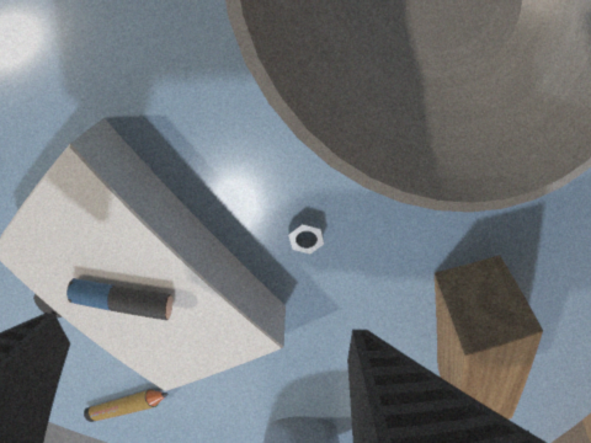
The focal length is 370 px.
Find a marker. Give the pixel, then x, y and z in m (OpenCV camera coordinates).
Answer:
[124, 405], at (-0.125, 0.134, 0.230)

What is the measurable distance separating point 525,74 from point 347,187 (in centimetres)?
7.9

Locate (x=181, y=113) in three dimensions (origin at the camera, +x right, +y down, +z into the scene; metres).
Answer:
(-0.041, -0.039, 0.126)

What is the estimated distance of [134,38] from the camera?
0.11 meters

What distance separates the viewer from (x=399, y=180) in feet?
0.30

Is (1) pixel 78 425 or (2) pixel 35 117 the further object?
(1) pixel 78 425

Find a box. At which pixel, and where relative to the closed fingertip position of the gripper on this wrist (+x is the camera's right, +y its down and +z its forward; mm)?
(143, 249), offset (-25, -24, 28)

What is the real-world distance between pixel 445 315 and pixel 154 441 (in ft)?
0.96

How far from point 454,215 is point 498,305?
0.04 metres

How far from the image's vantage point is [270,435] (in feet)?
0.79

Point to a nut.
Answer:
(309, 241)

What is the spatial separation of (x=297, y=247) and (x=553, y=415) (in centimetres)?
34.6

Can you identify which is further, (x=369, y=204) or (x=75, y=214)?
(x=369, y=204)

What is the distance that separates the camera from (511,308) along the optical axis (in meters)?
0.13

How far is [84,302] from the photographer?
5.09 inches

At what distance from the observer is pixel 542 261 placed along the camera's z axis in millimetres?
163

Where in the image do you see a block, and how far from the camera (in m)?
[485,332], 0.130 m

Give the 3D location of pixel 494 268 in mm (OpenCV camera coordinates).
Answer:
(92, 22, 155)

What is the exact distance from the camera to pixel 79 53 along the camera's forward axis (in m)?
0.11

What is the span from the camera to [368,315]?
7.20 inches

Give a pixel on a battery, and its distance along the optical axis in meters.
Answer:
(120, 299), 0.130 meters
